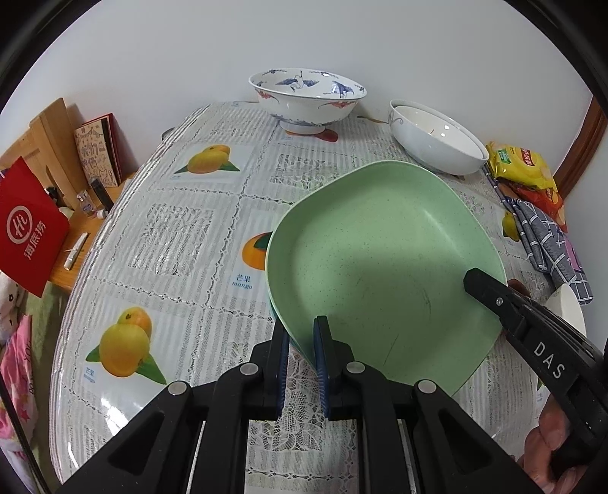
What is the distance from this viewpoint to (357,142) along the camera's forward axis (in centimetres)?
32.5

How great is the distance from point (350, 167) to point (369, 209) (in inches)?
6.47

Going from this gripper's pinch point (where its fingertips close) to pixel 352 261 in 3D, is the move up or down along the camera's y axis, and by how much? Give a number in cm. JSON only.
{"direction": "up", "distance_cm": 3.7}

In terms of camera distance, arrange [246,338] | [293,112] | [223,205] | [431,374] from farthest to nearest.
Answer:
[293,112]
[223,205]
[246,338]
[431,374]

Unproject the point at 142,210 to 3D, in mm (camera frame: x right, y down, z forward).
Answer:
(-180, -61, 218)

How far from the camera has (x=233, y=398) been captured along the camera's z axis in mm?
62

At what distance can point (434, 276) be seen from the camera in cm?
14.3

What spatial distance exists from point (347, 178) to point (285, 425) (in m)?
0.17

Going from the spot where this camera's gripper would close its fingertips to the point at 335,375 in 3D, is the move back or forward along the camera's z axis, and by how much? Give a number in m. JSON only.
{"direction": "back", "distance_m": 0.057}

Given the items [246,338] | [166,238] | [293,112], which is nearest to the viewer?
[246,338]

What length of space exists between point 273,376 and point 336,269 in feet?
0.27

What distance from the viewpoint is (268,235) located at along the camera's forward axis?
0.22 m

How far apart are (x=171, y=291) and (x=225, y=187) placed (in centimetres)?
12.9

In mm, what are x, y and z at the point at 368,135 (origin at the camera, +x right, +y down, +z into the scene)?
(120, -225, 350)

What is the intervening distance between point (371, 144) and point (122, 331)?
40.7cm

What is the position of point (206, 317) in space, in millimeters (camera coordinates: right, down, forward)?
(-74, 41, 171)

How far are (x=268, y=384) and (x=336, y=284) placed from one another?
82 mm

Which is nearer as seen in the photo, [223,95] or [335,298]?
[335,298]

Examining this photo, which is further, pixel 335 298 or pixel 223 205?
pixel 223 205

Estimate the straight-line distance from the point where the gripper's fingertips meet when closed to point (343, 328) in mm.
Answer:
26

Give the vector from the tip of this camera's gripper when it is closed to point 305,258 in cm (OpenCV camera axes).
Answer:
(0.3, -3.8, 1.2)

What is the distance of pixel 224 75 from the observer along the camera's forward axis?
334 mm

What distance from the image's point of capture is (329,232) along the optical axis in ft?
0.48

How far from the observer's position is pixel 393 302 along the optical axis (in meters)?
0.14

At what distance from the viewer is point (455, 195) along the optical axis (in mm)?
132

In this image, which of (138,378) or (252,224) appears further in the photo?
(252,224)

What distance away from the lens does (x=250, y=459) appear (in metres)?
0.12
